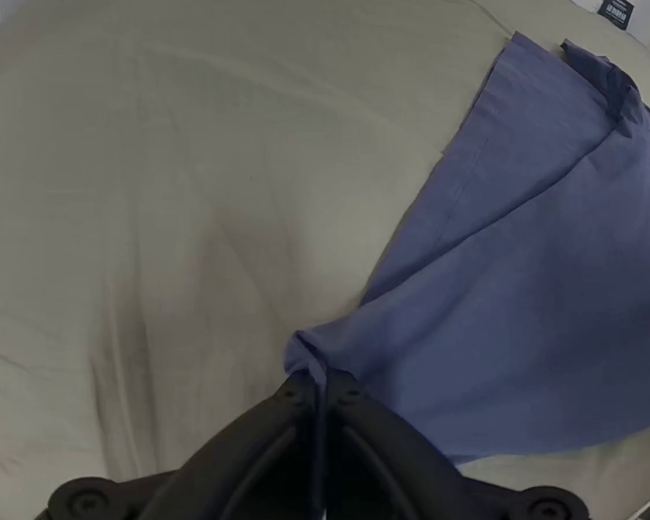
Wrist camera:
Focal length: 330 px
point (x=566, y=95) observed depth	0.238 m
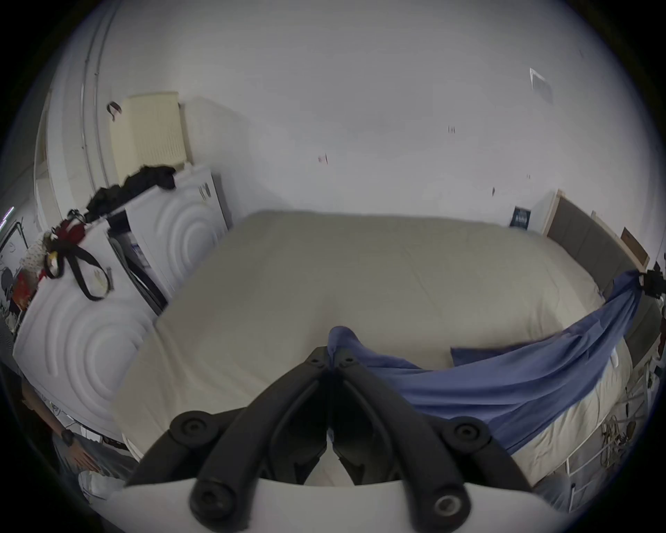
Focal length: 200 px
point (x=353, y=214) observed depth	1.047 m
